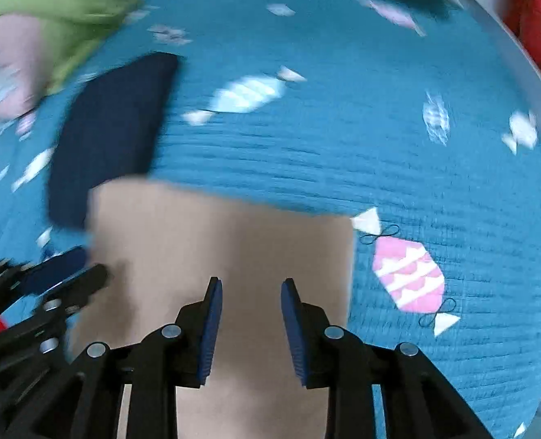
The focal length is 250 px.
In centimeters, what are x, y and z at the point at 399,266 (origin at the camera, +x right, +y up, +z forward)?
(13.0, -4.6, 22.5)

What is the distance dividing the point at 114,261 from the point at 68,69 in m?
0.666

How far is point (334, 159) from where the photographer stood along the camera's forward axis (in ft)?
0.889

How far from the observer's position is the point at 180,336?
0.215 ft

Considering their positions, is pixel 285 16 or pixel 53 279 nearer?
pixel 53 279

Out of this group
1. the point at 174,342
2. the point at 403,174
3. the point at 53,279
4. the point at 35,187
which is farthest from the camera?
the point at 35,187

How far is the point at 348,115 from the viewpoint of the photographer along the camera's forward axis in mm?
287

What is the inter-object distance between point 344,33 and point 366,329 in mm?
452

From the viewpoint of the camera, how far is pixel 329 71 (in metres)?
0.312

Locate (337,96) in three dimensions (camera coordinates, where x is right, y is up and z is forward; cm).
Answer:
(9.2, 16.3, 29.7)

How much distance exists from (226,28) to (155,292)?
0.481m

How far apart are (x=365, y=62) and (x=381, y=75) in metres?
0.036

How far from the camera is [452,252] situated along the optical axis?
0.721 feet

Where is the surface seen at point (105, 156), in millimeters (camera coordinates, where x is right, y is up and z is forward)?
(-206, 81, 260)

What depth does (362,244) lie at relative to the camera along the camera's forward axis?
9.30 inches

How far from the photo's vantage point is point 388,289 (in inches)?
8.65

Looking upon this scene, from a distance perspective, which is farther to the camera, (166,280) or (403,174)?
(403,174)

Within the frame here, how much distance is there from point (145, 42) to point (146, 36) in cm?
3.5

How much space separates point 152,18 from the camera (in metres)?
0.451

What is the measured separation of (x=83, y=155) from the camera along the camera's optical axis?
0.271m

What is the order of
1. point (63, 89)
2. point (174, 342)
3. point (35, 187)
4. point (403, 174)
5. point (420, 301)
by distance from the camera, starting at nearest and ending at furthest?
point (174, 342) → point (420, 301) → point (403, 174) → point (35, 187) → point (63, 89)

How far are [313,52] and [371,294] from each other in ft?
1.155

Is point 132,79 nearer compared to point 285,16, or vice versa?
point 132,79
